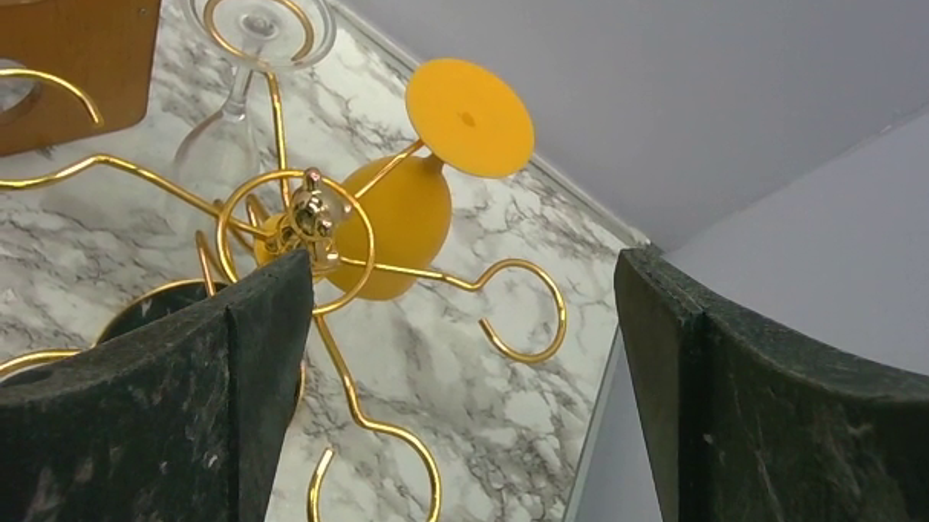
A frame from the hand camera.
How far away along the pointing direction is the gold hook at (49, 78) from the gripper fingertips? approx. 9.5 in
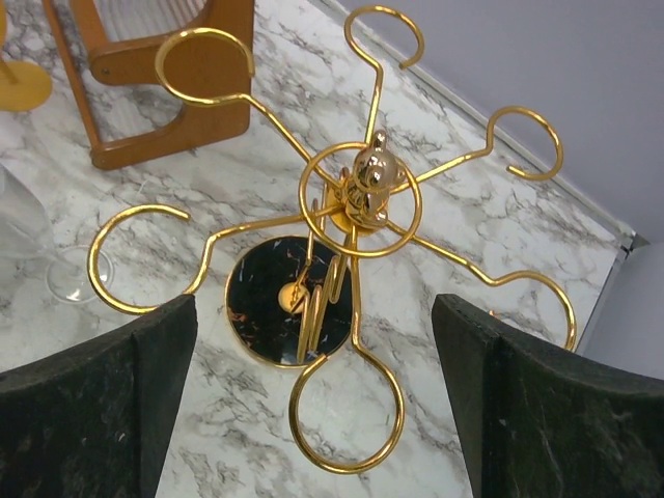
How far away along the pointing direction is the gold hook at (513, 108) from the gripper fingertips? approx. 5.4 in
